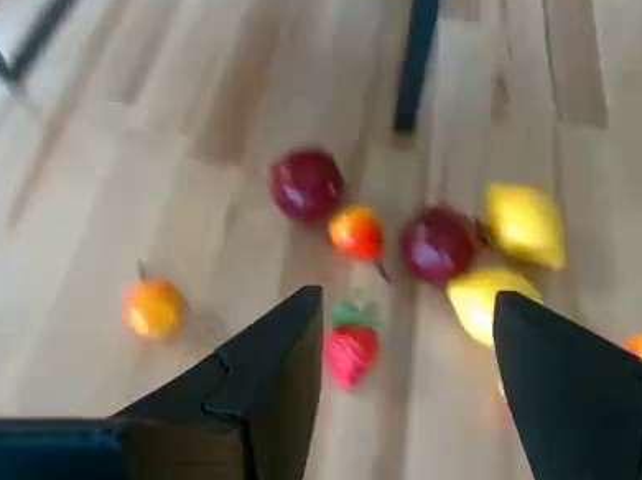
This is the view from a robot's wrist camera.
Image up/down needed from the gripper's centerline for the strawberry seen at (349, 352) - down
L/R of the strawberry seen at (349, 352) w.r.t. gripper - left
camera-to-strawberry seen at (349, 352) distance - 288 mm
